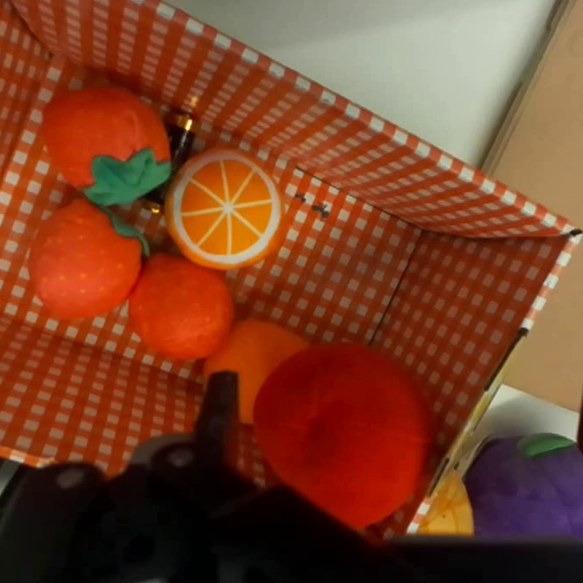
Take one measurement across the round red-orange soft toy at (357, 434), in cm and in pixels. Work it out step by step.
Actual size ≈ 7.5 cm
Opposite edges: (270, 375), (420, 477)
Size in the image = √((420 - 270)² + (477 - 375)²) = 181 px
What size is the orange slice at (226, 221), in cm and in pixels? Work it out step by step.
Actual size ≈ 5.4 cm
Opposite edges: (210, 149), (236, 267)
Size in the image = √((236 - 210)² + (267 - 149)²) = 121 px
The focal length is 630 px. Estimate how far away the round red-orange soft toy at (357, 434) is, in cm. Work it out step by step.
Distance = focal length × actual size / size in the image = 630 × 7.5 / 181 = 26.1 cm
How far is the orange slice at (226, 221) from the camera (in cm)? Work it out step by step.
Distance = focal length × actual size / size in the image = 630 × 5.4 / 121 = 28.1 cm
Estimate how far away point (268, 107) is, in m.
0.254
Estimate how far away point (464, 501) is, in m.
0.341
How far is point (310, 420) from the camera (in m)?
0.255
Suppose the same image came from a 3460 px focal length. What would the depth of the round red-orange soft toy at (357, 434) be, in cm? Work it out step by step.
Distance = focal length × actual size / size in the image = 3460 × 7.5 / 181 = 143.4 cm
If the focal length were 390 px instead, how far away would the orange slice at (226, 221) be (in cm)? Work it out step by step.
Distance = focal length × actual size / size in the image = 390 × 5.4 / 121 = 17.4 cm
